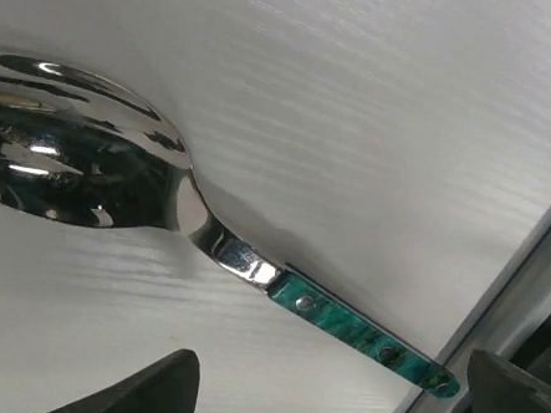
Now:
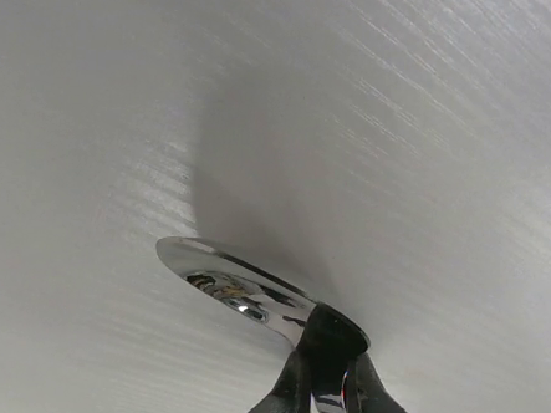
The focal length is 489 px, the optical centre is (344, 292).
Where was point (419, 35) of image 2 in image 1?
out of view
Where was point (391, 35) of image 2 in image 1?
out of view
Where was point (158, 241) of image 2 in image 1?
out of view
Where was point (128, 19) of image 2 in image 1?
out of view
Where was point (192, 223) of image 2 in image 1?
out of view
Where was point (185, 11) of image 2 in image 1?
out of view
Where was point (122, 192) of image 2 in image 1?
out of view
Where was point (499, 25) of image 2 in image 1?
out of view
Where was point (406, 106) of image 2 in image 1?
out of view
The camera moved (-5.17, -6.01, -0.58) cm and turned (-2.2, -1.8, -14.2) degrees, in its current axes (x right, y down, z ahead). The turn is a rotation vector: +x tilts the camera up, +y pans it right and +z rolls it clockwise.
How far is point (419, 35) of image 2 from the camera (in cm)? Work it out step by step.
Same point in image 1: out of view, so can't triangulate
Depth ~ 8.3 cm
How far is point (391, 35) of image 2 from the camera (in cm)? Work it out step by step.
Same point in image 1: out of view, so can't triangulate
Depth ~ 8.3 cm
